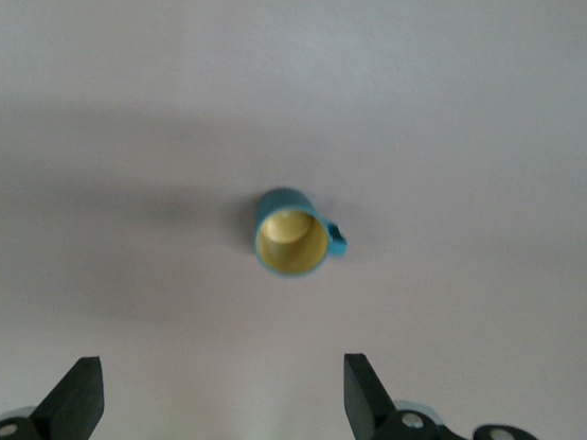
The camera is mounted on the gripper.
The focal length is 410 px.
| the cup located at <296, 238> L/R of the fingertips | right |
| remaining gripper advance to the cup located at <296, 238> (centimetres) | 36.1 |
